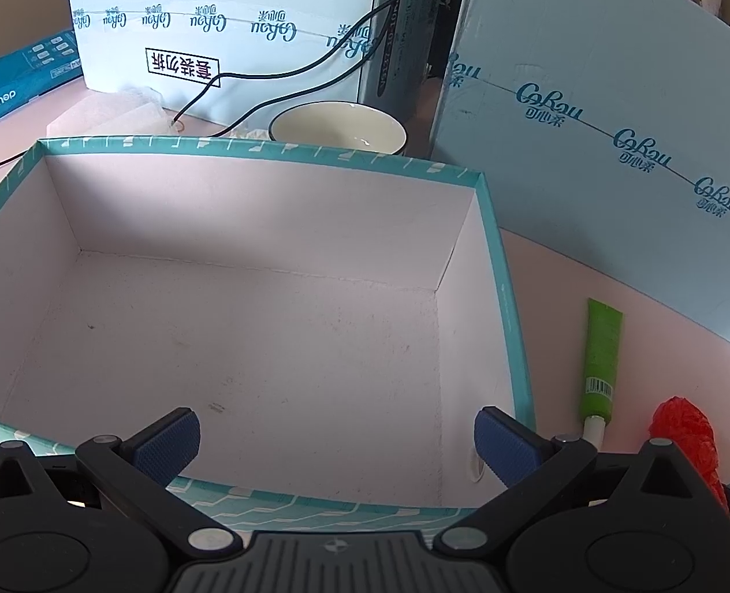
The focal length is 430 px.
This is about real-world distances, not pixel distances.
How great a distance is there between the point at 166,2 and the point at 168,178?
27.5 cm

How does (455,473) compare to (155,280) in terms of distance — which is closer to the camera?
(455,473)

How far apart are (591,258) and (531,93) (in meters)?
0.172

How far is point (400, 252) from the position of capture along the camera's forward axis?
0.301m

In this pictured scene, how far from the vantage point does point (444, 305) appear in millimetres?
304

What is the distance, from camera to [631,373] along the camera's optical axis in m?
0.316

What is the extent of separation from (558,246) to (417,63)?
0.819 ft

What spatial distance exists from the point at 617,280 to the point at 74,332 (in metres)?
0.481

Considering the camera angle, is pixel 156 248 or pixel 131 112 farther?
pixel 131 112

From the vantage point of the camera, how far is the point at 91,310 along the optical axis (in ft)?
0.908

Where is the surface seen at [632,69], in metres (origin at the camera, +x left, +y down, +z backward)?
(-0.199, -0.168, -0.241)

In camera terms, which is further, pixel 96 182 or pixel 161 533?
pixel 96 182

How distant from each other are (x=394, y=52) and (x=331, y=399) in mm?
310

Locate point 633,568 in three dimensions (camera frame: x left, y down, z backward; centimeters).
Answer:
(-4.1, 4.0, -4.6)

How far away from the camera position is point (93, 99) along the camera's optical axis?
1.406 ft

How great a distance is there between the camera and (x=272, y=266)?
31.8 cm

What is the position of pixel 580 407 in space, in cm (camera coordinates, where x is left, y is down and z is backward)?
(-16.1, 8.0, -28.5)

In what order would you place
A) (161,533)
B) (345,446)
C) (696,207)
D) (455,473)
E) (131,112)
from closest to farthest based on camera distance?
(161,533)
(455,473)
(345,446)
(696,207)
(131,112)

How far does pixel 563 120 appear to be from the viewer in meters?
0.295

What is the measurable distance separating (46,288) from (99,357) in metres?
0.077

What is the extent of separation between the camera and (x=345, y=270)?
1.043 feet

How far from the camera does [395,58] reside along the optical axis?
36.9cm

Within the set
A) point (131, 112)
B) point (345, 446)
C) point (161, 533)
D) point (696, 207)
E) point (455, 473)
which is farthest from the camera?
point (131, 112)
